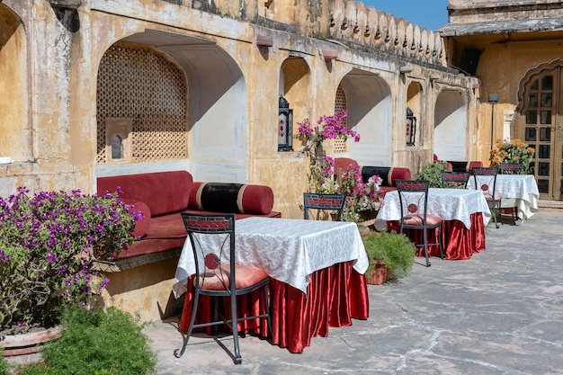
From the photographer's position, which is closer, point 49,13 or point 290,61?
point 49,13

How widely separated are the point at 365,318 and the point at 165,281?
6.13ft

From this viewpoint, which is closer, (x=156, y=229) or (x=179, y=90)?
(x=156, y=229)

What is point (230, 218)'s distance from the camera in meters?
5.46

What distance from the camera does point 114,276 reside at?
619 centimetres

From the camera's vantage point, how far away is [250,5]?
28.9ft

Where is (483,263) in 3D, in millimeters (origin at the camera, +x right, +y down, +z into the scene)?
(2584, 978, 9336)

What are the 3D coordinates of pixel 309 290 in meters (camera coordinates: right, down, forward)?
(0.23, 0.83, 5.84)

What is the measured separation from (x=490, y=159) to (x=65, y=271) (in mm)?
13527

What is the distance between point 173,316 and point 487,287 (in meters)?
3.44

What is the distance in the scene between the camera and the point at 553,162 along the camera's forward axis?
16.8 metres

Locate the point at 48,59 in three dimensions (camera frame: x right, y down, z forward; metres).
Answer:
(-1.90, -1.04, 5.94)

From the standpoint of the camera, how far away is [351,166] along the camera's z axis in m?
11.1

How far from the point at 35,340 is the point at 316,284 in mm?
2231

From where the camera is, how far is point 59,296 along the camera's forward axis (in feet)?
17.3

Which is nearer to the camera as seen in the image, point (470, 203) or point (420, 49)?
point (470, 203)

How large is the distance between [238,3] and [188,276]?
3927mm

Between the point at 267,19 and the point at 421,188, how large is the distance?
9.49 feet

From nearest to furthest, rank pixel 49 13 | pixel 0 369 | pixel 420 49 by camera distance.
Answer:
1. pixel 0 369
2. pixel 49 13
3. pixel 420 49

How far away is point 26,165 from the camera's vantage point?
580 centimetres

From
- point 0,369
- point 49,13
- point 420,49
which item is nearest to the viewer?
point 0,369

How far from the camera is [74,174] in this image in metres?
6.25

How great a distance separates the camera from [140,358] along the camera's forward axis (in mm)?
4852
